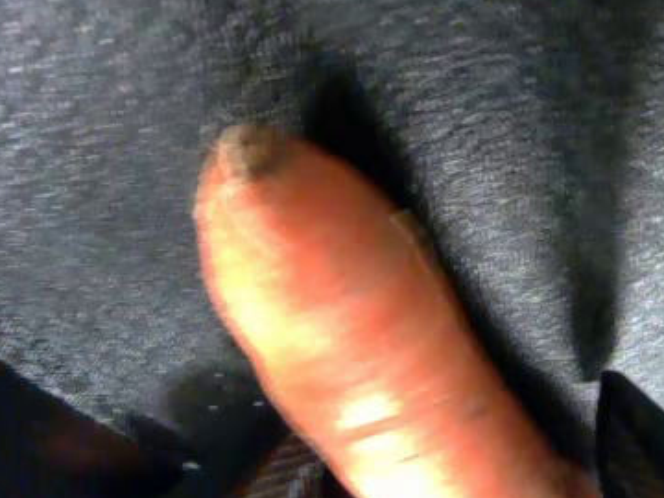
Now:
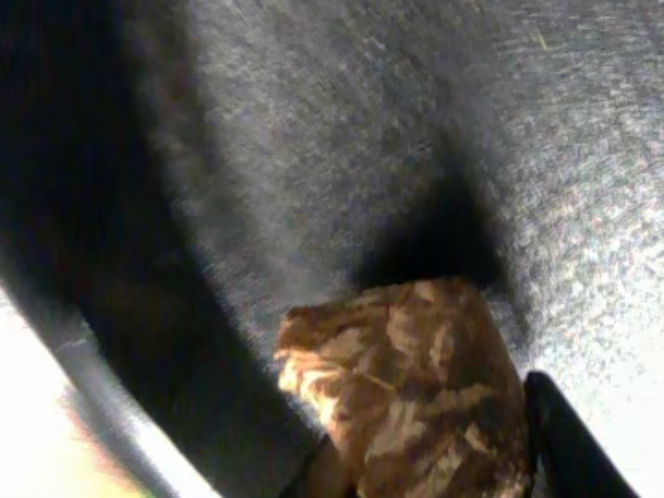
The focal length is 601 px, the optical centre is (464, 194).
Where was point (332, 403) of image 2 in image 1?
moved
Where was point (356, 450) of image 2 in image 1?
on the gripper
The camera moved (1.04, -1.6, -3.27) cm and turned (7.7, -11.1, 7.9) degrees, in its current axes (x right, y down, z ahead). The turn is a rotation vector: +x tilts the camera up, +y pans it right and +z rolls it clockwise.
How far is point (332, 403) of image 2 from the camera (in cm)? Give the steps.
In image 1: it moved, so can't triangulate
Depth by eye ≈ 7.0 cm
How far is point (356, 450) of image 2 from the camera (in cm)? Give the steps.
In image 1: it moves with the camera, so can't triangulate
Depth by eye ≈ 7.0 cm
